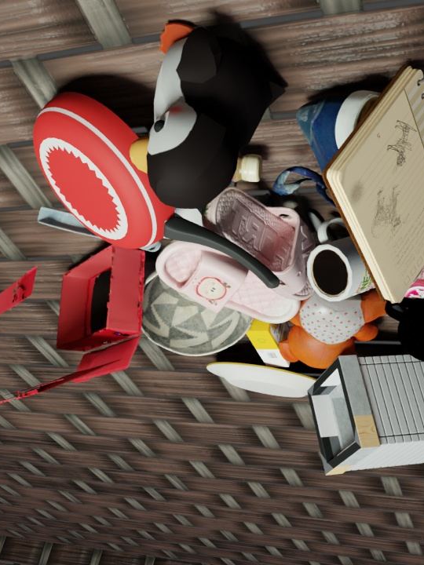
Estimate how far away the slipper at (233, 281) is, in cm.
100.7
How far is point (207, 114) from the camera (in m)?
0.675
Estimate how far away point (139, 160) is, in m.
0.852
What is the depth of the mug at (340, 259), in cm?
94.4
